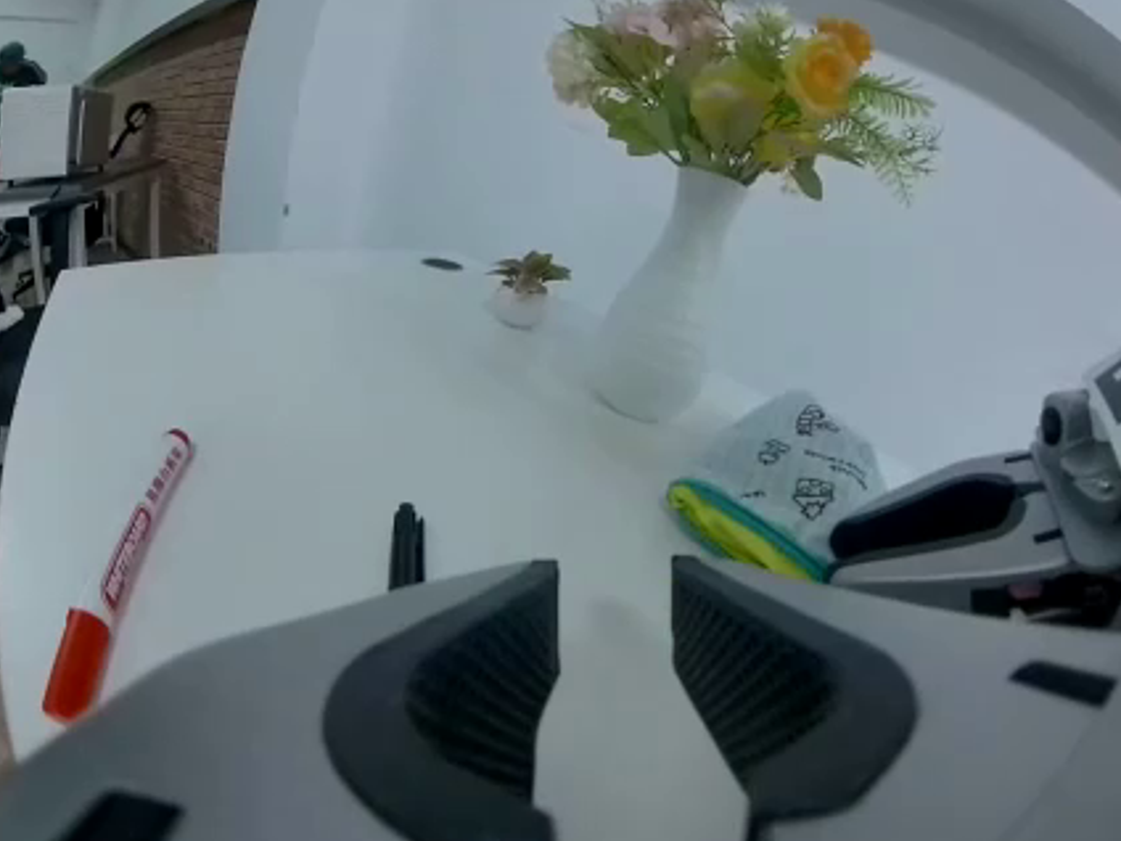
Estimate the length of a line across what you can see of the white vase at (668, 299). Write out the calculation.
Physical span ≈ 19.7 cm
Edge pixels: (630, 416), (710, 175)
Span in pixels = √((710 − 630)² + (416 − 175)²) = 254 px
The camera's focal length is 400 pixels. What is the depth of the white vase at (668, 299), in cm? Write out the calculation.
Distance from the camera = focal length × physical span ÷ span in pixels = 400 × 19.7 ÷ 254 = 31.0 cm
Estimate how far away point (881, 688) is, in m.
0.039
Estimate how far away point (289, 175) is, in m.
0.685
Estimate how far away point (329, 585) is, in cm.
12.7
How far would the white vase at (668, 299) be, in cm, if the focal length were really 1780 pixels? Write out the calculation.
Distance from the camera = focal length × physical span ÷ span in pixels = 1780 × 19.7 ÷ 254 = 138.1 cm
